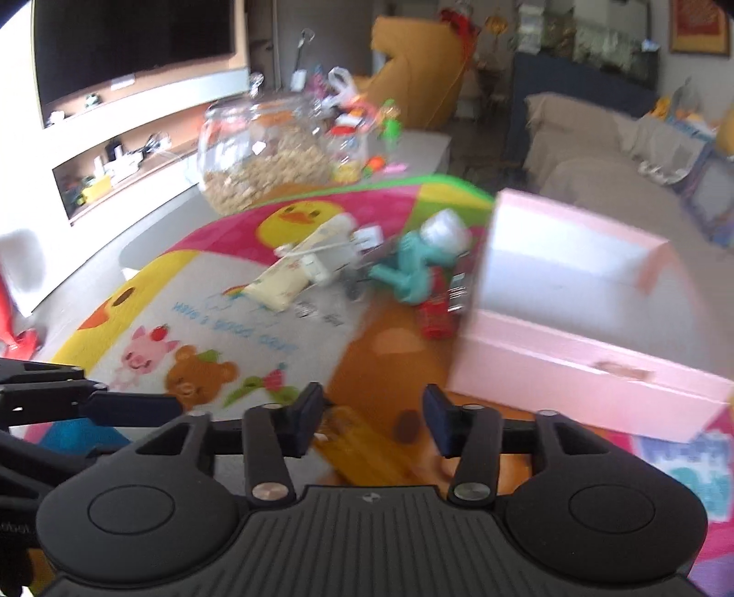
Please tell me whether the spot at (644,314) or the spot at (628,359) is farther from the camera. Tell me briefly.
The spot at (644,314) is further away.

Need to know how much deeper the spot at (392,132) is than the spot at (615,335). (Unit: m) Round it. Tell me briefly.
Around 0.95 meters, I think.

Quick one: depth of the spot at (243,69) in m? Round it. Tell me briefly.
About 2.05 meters.

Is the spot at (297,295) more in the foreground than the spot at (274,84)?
Yes

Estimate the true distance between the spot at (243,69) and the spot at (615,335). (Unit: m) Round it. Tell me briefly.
approx 2.89 meters

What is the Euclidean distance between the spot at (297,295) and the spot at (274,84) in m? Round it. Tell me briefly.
I get 3.14 meters.

